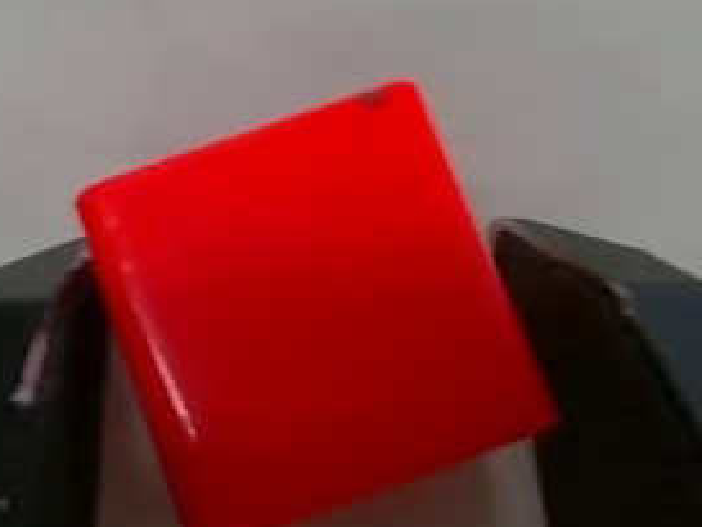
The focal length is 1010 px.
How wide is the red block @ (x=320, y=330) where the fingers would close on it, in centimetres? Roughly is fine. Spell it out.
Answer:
Three centimetres.
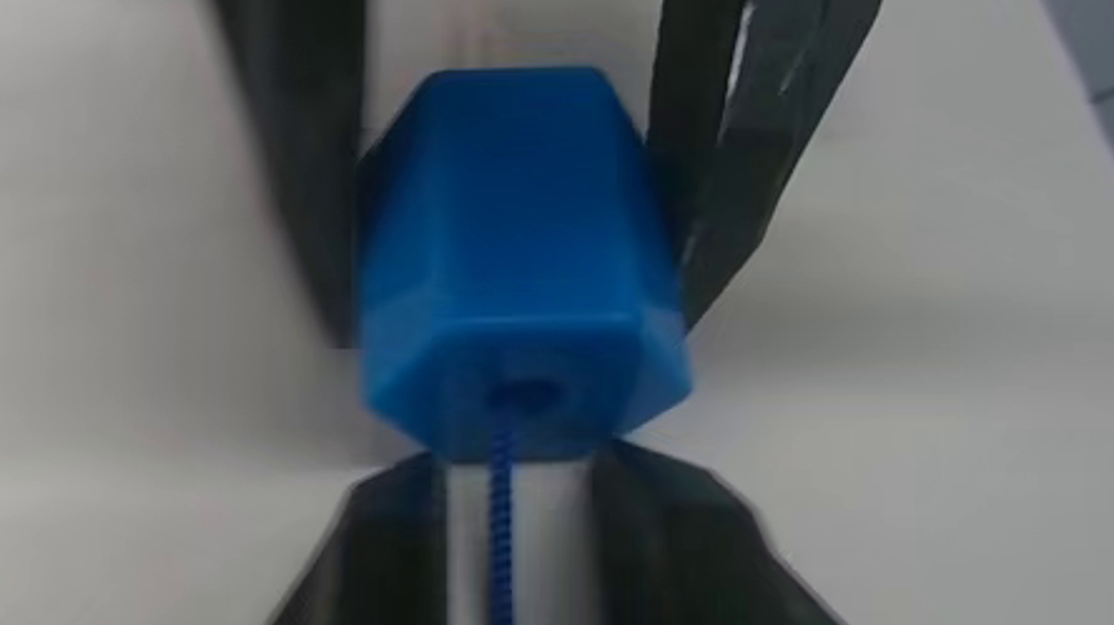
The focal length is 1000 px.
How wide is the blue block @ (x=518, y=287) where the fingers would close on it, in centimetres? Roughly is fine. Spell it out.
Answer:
Three centimetres.
